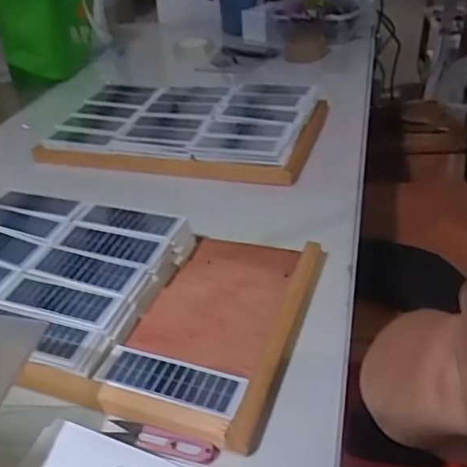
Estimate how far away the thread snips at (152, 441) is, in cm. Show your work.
Opposite edges: (102, 425), (216, 458)
Physical size: about 10.7 cm
Size in pixels = sqrt((216 - 102)^2 + (458 - 425)^2) = 119 px
Focal length: about 540 px
Distance from the camera = focal length * physical size / size in pixels = 540 * 10.7 / 119 = 48.6 cm
